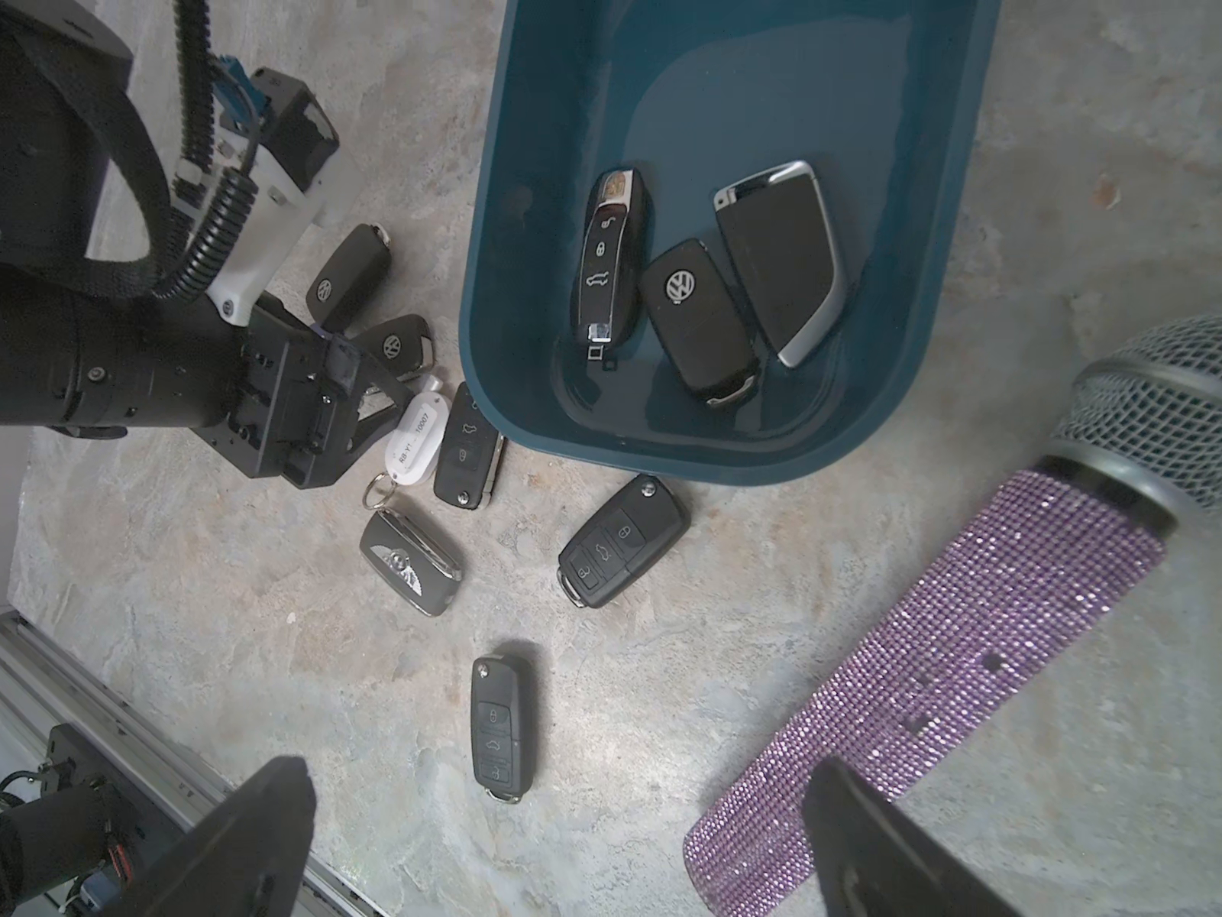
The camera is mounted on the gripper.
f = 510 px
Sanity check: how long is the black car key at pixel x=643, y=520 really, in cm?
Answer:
7.0
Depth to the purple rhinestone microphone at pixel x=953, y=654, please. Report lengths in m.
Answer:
0.164
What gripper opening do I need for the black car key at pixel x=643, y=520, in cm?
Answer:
3.4
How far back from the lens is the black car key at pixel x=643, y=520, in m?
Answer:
0.235
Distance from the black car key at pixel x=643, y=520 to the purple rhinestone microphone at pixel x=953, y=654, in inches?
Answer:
4.6
